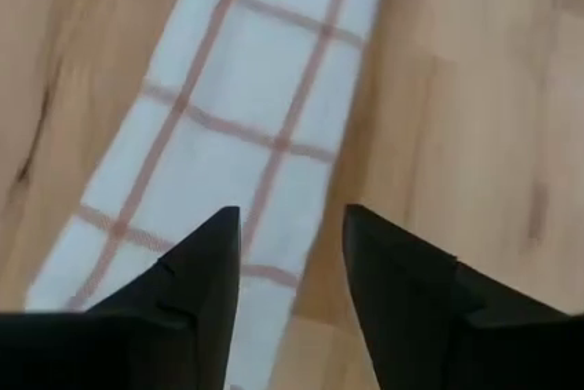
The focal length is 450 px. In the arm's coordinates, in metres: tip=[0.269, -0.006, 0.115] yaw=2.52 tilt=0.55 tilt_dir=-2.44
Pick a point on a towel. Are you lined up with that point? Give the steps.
Towel: at (266, 79)
Where the gripper would land: (239, 234)
Offset right in the picture ≈ 0.015 m
Offset up in the picture ≈ 0.086 m
Picture right, in the arm's axes = (cos(yaw), sin(yaw)) = (cos(2.52), sin(2.52)) = (-0.813, 0.582)
Picture up, in the arm's axes = (-sin(yaw), cos(yaw)) = (-0.582, -0.813)
Move = offset right × picture right + offset up × picture up = 0.015 × (-0.813, 0.582) + 0.086 × (-0.582, -0.813) = (-0.062, -0.061) m
Goal = tip + move = (0.269, -0.006) + (-0.062, -0.061) = (0.207, -0.067) m
Distance to move = √((-0.062)² + (-0.061)²) = 0.087 m
Lined up (within 0.02 m)? 0.087 ≥ 0.02, so no
